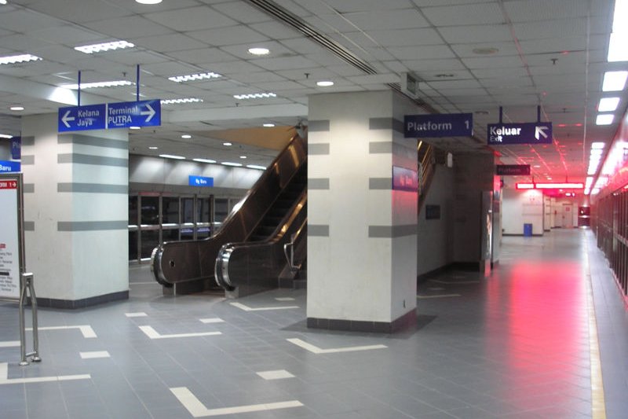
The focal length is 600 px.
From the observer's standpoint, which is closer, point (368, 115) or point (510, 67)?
point (510, 67)

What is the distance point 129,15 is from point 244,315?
237 inches

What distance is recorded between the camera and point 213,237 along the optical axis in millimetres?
14406

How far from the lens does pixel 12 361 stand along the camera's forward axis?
7.06 metres

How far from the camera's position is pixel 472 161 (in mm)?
18141

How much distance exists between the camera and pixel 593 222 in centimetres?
4894

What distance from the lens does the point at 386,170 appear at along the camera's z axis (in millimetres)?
8688

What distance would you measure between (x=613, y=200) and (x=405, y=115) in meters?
9.09

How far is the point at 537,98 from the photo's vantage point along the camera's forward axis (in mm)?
9305

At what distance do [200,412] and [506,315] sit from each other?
656 cm

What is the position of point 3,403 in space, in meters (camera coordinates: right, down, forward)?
(-2.88, 1.80, 5.52)

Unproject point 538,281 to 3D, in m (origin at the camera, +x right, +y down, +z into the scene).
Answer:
(5.63, 1.81, 14.94)

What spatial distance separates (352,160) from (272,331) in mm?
2800

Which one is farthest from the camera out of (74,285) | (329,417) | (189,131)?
(189,131)

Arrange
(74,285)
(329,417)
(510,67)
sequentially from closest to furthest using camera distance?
(329,417) → (510,67) → (74,285)

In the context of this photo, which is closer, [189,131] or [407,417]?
[407,417]

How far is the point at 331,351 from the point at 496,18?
441 centimetres

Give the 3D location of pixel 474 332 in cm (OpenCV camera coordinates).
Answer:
(239, 182, 886)

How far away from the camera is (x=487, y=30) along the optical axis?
19.2 feet

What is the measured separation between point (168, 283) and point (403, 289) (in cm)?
562

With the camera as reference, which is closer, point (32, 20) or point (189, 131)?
point (32, 20)

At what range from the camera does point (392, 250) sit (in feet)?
28.4

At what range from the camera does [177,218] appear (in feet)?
72.9
